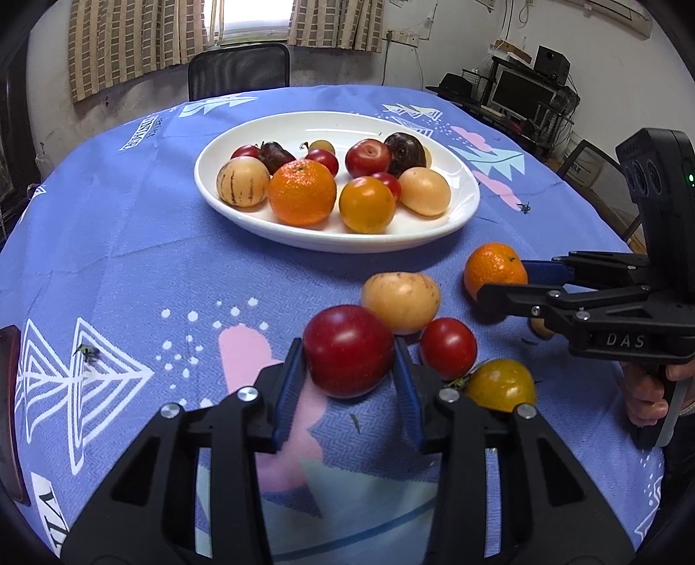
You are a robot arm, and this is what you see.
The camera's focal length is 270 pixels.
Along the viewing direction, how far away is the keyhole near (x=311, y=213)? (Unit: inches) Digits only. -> not in the image
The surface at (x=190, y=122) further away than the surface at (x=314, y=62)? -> no
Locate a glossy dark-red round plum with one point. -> (x=348, y=350)
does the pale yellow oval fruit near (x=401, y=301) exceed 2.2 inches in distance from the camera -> yes
